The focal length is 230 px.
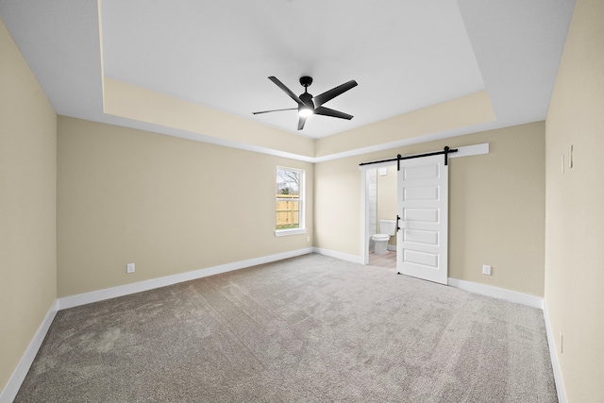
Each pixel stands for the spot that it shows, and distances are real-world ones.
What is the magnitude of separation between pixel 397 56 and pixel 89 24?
8.31 feet

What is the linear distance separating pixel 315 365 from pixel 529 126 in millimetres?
3827

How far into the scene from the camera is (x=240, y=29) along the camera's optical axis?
203 centimetres

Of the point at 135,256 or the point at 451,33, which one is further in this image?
the point at 135,256

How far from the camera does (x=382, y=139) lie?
4191 mm

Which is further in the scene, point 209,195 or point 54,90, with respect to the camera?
point 209,195

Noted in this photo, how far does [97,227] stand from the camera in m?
3.09

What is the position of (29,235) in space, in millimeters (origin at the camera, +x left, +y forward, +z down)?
(2315, 1980, 289)

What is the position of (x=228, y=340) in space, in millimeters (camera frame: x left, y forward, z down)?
(692, 2205, 1313)

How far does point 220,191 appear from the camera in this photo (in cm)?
427

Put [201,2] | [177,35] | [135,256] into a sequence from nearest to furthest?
[201,2]
[177,35]
[135,256]

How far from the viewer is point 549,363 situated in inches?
75.1

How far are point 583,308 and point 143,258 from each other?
438 centimetres

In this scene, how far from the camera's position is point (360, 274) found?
166 inches

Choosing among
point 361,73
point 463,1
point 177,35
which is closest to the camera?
point 463,1

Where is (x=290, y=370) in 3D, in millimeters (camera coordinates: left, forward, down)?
(91, 1807, 1310)

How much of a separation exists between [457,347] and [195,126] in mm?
4171

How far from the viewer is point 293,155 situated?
16.8 ft

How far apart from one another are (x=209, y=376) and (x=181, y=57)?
116 inches

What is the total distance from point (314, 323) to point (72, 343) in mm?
2274

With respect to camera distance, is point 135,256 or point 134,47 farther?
point 135,256

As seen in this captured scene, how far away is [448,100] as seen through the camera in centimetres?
341

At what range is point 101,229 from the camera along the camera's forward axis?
3117 millimetres
